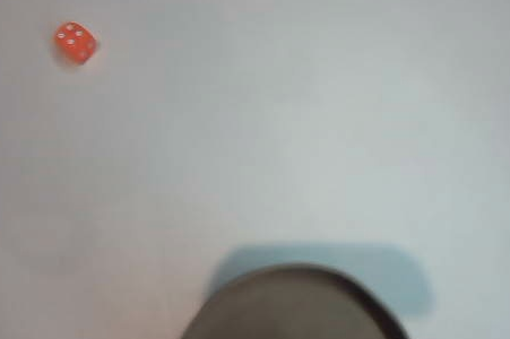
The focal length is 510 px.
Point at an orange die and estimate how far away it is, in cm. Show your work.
Pixel: (75, 40)
Edge pixels: (63, 53), (86, 30)
Size in pixels = sqrt((86 - 63)**2 + (53 - 30)**2) = 33 px
Physical size ~ 1.3 cm
Distance from the camera = focal length * physical size / size in pixels = 510 * 1.3 / 33 = 20.1 cm
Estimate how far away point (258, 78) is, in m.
0.23
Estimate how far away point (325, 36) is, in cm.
23.5
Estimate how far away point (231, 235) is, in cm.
20.5
